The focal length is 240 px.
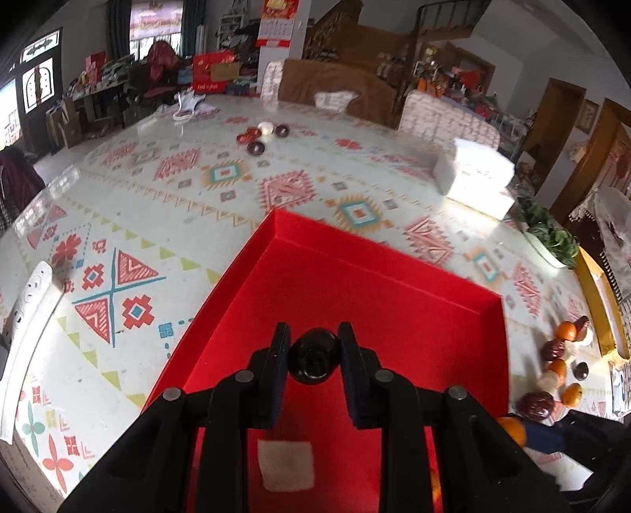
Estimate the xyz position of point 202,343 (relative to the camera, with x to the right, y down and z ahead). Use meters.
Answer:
(-0.076, 0.053, 0.147)

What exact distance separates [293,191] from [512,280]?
12.72 inches

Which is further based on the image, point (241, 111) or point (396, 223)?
point (241, 111)

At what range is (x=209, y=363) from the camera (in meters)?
0.14

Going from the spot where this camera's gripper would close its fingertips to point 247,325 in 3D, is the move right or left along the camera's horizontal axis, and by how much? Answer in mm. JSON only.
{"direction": "left", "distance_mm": 48}

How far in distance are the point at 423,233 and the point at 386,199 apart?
6.9cm

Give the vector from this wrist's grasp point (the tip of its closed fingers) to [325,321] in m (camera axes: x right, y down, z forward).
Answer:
(0.009, 0.007, 0.051)

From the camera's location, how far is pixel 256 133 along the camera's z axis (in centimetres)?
36.3

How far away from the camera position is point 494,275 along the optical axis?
254 millimetres

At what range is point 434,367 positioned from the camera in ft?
0.55

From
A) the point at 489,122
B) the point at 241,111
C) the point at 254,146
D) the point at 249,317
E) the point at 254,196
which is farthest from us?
the point at 489,122

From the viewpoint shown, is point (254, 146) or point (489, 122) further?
point (489, 122)

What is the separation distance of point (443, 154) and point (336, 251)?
31.4cm

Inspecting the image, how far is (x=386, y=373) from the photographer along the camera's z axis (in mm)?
78

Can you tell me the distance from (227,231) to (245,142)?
208 mm

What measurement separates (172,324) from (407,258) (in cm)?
19.8

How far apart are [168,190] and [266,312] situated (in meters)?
0.21

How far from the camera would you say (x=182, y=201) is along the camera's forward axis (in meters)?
0.25

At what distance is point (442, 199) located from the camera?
0.34 metres

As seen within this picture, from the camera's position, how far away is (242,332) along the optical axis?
0.17 meters

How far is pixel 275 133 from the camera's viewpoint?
0.39 m

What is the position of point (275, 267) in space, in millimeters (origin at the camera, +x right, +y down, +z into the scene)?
(-34, 1, 205)

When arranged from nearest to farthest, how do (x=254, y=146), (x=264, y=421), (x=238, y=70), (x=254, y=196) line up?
(x=264, y=421)
(x=254, y=196)
(x=254, y=146)
(x=238, y=70)

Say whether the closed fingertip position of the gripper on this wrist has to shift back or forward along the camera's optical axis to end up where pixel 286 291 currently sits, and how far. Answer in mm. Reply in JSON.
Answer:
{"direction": "forward", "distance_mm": 62}

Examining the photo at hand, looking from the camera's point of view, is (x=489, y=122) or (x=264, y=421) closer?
(x=264, y=421)

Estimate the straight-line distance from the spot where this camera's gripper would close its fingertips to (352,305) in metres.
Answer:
0.07

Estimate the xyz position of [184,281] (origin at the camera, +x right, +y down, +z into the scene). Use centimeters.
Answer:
(-11.0, 1.3, 18.4)
